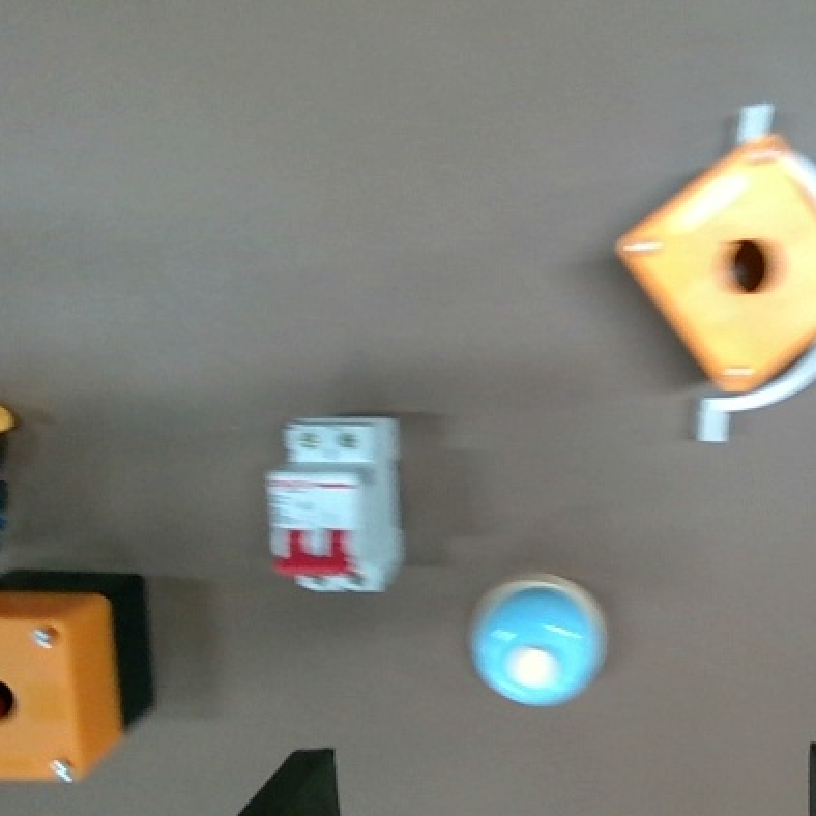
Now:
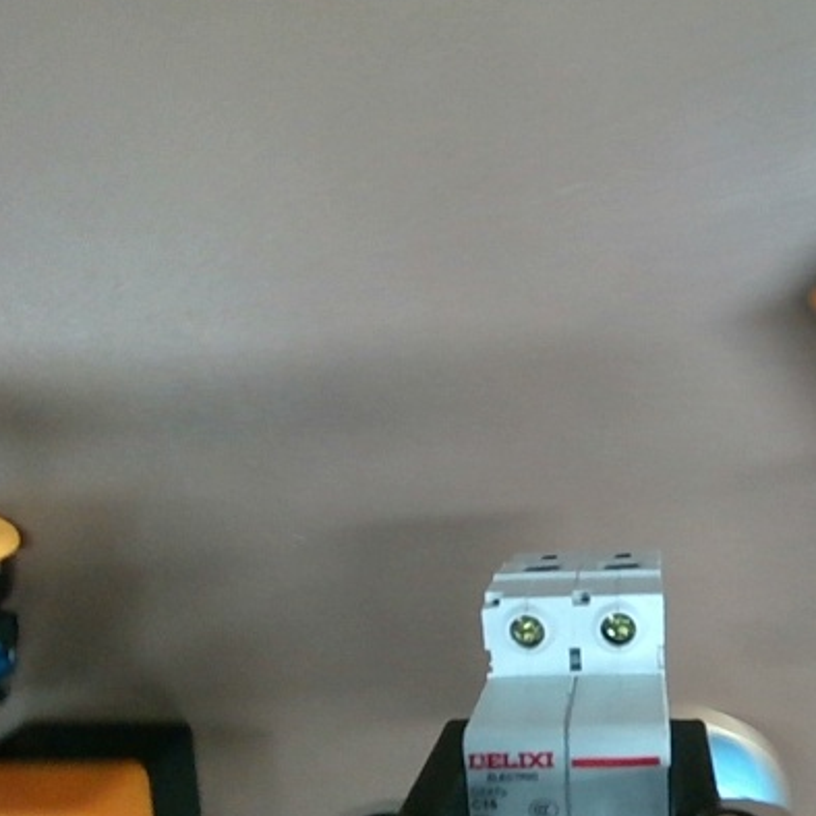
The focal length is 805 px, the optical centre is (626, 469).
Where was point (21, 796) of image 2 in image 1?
[11, 608]
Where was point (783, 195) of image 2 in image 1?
[604, 177]
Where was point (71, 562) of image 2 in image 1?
[52, 443]
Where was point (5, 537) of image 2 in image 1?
[0, 418]
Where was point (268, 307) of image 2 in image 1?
[213, 247]
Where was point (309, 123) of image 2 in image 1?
[248, 108]
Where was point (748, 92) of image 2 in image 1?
[578, 99]
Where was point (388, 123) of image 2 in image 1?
[308, 111]
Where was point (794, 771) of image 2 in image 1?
[616, 625]
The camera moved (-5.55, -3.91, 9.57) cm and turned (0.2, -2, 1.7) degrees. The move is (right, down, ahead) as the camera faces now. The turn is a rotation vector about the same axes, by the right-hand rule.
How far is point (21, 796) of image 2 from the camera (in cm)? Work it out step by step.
Same point in image 1: (11, 608)
Lens distortion: small
Corrected for the turn = (11, 608) rotated by (-0.2, 2, -1.7) degrees = (58, 625)
Disparity in y = 625 - 796 = -171 px
Pixels from centre = 625 - 469 = 156 px
Depth = (focal length × move down - pixels from centre × move ahead) / disparity = (805 × (-3.91) - 156 × 9.57) / (-171) = (-3147.55 - 1492.92) / (-171) = -4640.47 / (-171) = 27.1 cm
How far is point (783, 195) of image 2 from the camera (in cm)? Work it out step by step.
Same point in image 1: (604, 177)
Lens distortion: small
Corrected for the turn = (604, 177) rotated by (-0.2, 2, -1.7) degrees = (624, 181)
Disparity in x = 624 - 783 = -159 px
Pixels from centre = 624 - 626 = -2 px
Depth = (focal length × move right - pixels from centre × move ahead) / disparity = (805 × (-5.55) - (-2) × 9.57) / (-159) = (-4467.75 - (-19.14)) / (-159) = -4448.61 / (-159) = 28.0 cm
